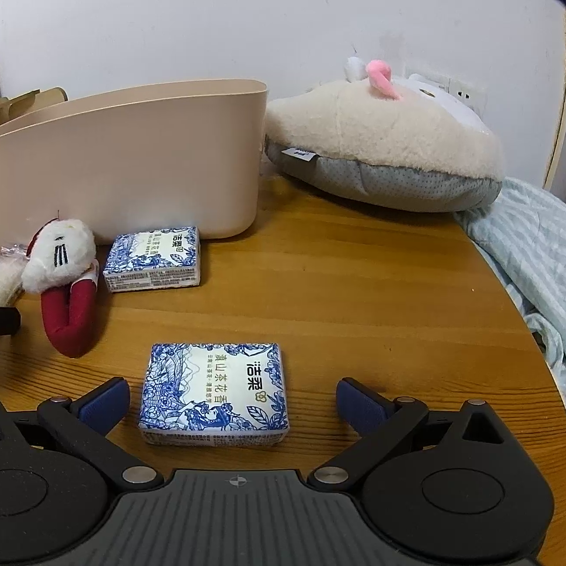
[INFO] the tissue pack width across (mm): 63
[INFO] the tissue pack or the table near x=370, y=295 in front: tissue pack
